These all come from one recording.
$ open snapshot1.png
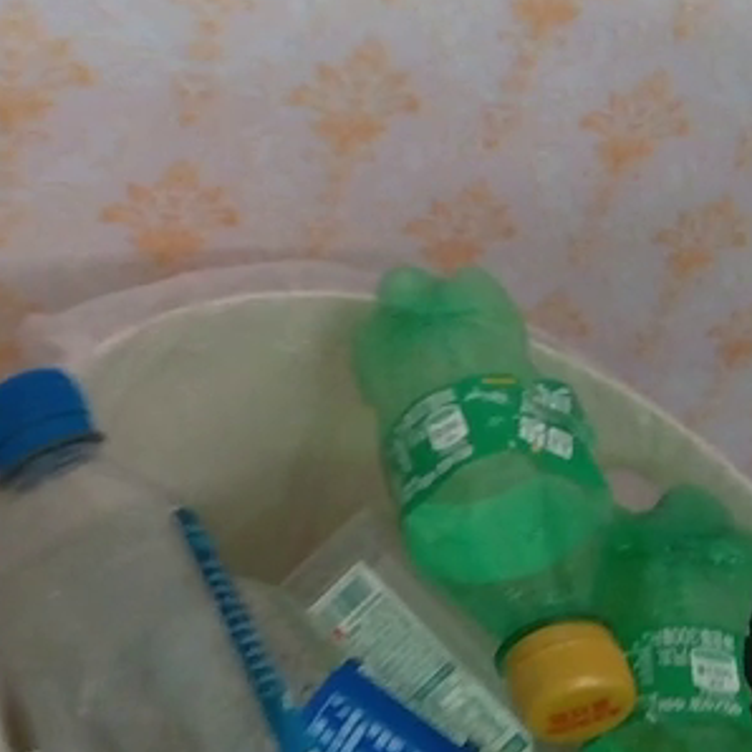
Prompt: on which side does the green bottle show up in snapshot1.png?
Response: Right

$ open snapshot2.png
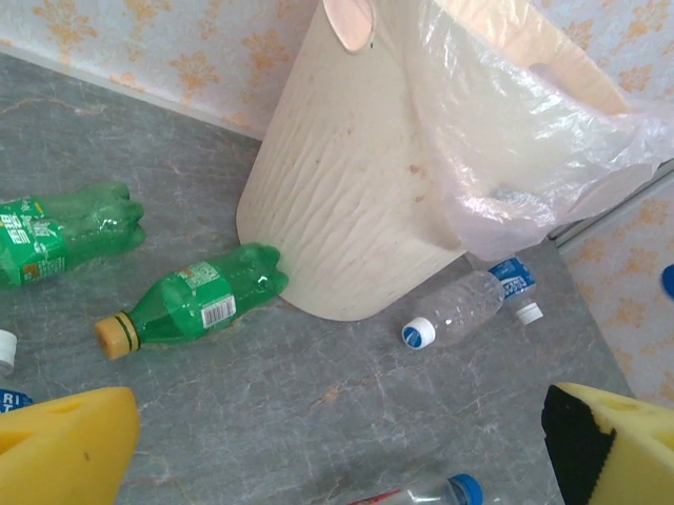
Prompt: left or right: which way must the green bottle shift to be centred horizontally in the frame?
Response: Right

